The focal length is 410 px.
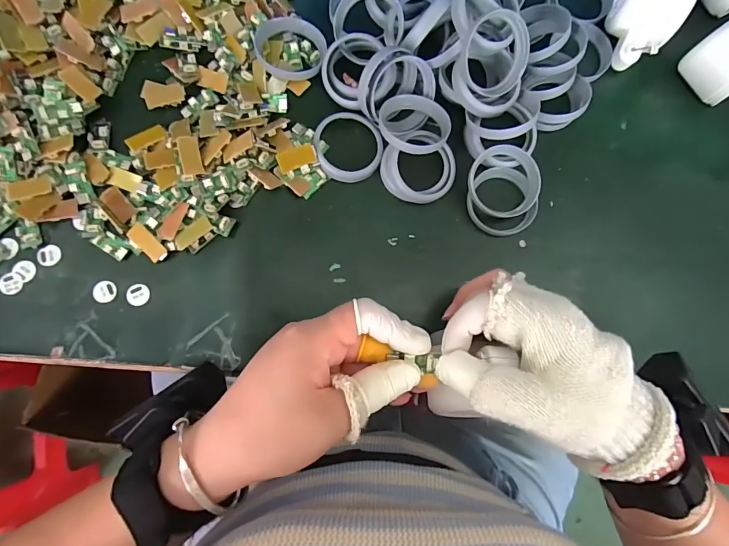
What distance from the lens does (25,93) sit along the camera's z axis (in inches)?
13.60

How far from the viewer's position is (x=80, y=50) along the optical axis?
35.7 cm

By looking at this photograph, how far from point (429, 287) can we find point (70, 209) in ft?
0.977

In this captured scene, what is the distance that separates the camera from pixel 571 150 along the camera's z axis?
0.365 metres

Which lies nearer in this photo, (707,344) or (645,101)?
(707,344)

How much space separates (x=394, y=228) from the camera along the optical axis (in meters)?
0.346

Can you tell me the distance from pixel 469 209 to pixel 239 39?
0.249 meters

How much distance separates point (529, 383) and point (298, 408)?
4.80 inches

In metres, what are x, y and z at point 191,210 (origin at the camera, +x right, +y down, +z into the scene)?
(-0.138, -0.050, 0.336)

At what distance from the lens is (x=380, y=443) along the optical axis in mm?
362

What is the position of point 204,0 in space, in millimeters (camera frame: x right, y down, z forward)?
(-142, -243, 375)

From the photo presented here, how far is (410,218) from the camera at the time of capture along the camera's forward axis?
0.348 m

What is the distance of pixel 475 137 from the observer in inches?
13.62

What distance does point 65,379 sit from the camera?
0.841m

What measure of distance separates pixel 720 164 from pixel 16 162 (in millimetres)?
605

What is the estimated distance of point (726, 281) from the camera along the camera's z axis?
1.163 ft

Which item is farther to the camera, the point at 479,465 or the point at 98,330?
the point at 479,465

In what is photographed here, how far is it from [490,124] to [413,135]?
7.8 cm

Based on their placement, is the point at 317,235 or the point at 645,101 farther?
the point at 645,101

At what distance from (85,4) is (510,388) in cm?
44.6

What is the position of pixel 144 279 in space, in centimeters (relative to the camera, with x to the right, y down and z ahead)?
(-17.4, 0.5, 33.5)
